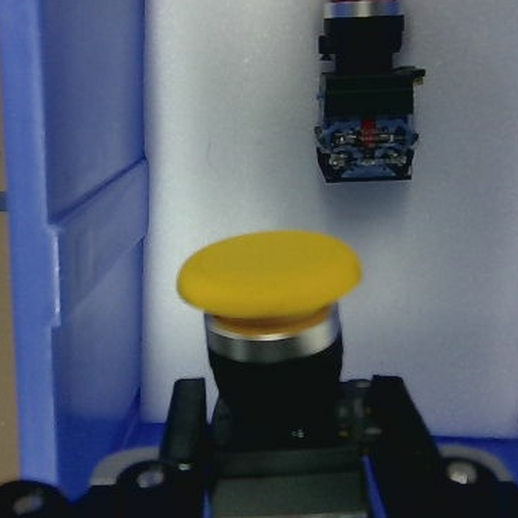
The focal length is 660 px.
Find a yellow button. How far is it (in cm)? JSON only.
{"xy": [263, 276], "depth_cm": 14.0}
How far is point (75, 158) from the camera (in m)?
0.195
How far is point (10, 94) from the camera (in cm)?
16.8
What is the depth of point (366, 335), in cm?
28.8
